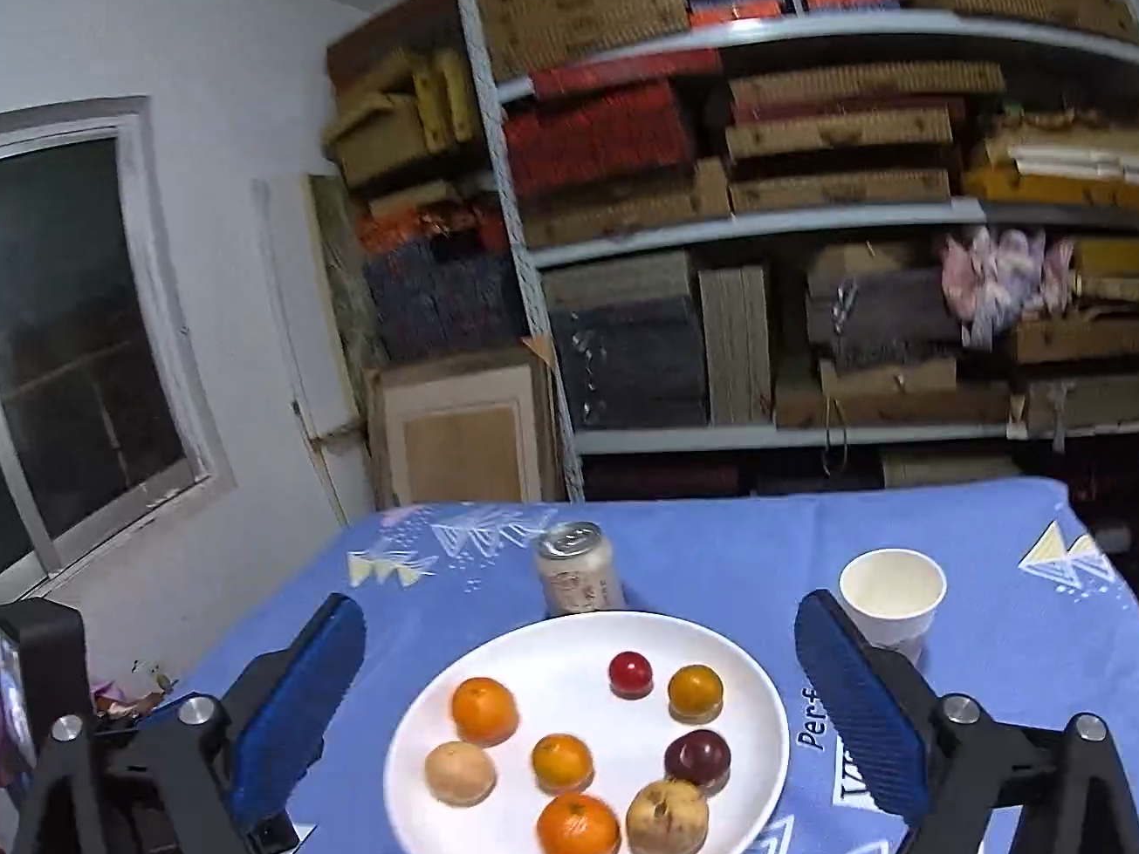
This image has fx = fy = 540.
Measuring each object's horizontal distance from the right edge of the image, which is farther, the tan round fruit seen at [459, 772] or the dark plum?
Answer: the tan round fruit
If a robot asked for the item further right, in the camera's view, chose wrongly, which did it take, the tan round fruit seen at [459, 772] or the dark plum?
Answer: the tan round fruit
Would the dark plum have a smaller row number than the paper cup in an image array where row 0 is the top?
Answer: no
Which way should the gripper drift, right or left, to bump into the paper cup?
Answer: right
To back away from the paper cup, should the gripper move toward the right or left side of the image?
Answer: left
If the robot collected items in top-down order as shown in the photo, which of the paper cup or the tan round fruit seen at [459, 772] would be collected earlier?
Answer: the paper cup
